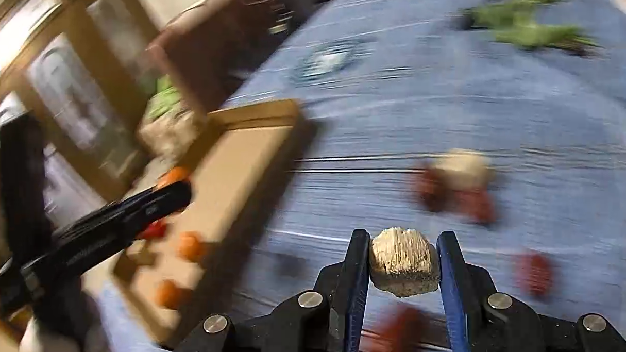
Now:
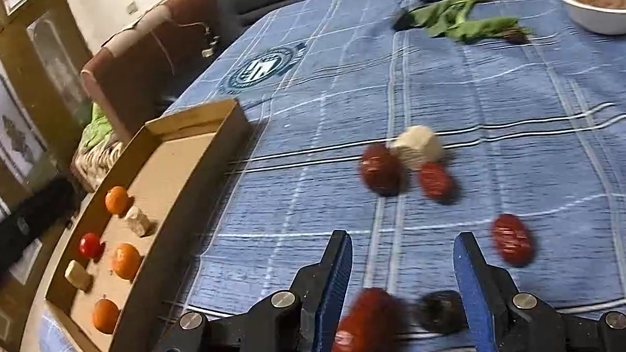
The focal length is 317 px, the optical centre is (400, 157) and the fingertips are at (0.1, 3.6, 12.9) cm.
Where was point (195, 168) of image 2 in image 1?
[256, 162]
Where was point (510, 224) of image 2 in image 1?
[540, 260]
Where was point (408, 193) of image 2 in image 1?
[449, 213]
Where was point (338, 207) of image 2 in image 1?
[385, 218]
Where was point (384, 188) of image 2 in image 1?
[428, 205]
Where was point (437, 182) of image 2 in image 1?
[477, 204]
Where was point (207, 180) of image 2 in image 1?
[267, 175]
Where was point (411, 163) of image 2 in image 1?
[454, 183]
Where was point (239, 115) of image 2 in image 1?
[299, 114]
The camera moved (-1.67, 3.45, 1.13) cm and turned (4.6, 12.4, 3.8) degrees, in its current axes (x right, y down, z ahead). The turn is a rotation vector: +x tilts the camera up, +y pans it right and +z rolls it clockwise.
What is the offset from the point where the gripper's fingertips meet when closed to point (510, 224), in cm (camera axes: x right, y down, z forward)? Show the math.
Same point in image 1: (540, 260)
Lens distortion: too large to triangulate
Estimated depth ≈ 16.7 cm
Right of the camera ≈ 6.2 cm
Down from the camera ≈ 3.8 cm
From the fingertips = (right, down, depth) - fingertips = (6.2, 3.8, 16.7) - (0.1, 3.6, 12.9) = (6.1, 0.2, 3.8) cm
Would closing now pinch that exact spot? no
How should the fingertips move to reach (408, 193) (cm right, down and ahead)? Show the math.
Same point in image 1: (449, 213)
Lens distortion: small
Without the rotation = (449, 213) rotated by (-4.6, -12.4, -3.8) degrees = (385, 238)
Disparity in y = 238 - 193 = 45 px
Pixels from centre = 238 - 157 = 81 px
Depth = (focal length * move down - pixels from centre * move ahead) / disparity = (317 * 3.45 - 81 * 1.13) / 45 = (1093.65 - 91.53) / 45 = 1002.12 / 45 = 22.3 cm
Right of the camera = (x - centre x) * depth / focal length = (408 - 400) * 22.3 / 317 = 0.6 cm
Down from the camera = (y - centre y) * depth / focal length = (193 - 157) * 22.3 / 317 = 2.5 cm
From the fingertips = (right, down, depth) - fingertips = (0.6, 2.5, 22.3) - (0.1, 3.6, 12.9) = (0.5, -1.1, 9.4) cm
Would closing now pinch that exact spot? no
